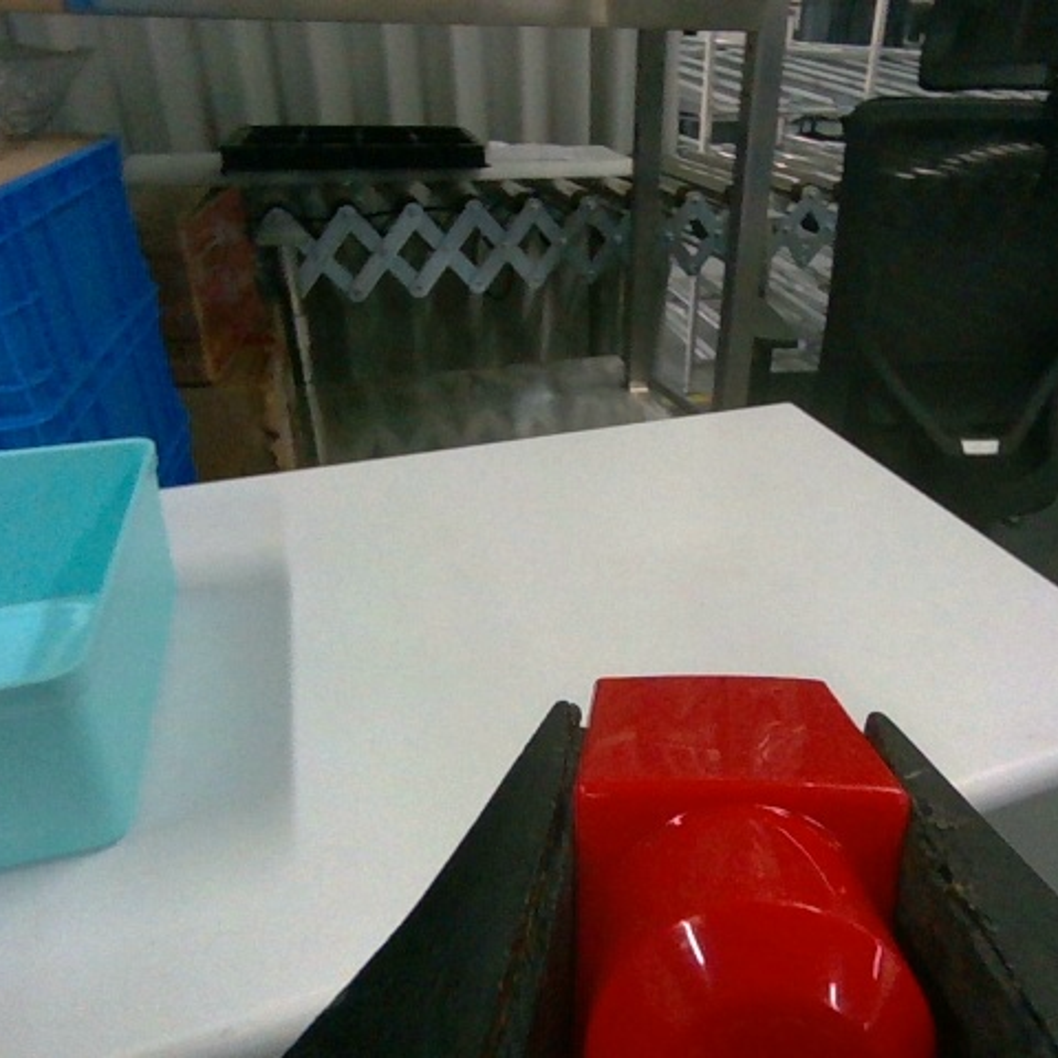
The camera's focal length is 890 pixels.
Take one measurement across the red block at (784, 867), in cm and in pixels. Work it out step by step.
Real span ≈ 3.0 cm
Edges: (578, 867), (898, 867)
Span in pixels = 898 − 578 = 320 px
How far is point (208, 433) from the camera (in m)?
1.138
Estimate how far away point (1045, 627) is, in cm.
58.5
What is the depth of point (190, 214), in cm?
106.7
